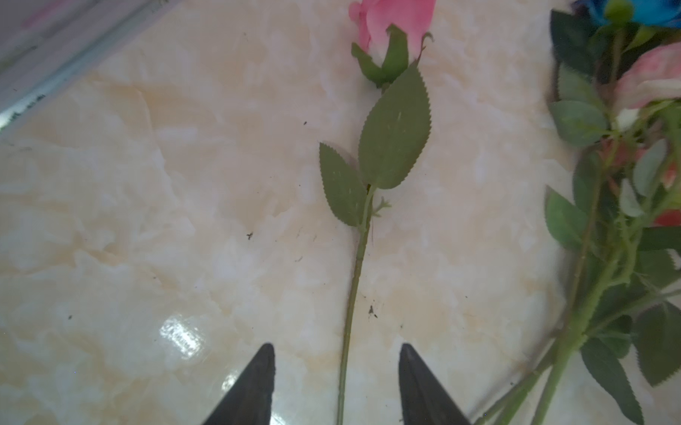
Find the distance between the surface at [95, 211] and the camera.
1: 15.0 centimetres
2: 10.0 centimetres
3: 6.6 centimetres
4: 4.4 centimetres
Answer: 1: 15.0 centimetres
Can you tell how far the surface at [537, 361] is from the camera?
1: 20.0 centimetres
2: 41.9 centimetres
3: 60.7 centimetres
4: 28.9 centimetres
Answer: 1: 20.0 centimetres
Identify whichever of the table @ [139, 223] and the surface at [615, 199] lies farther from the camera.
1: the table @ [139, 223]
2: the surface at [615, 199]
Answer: 2: the surface at [615, 199]
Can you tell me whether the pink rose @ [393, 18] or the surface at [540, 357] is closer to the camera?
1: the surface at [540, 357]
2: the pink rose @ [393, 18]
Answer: 2: the pink rose @ [393, 18]
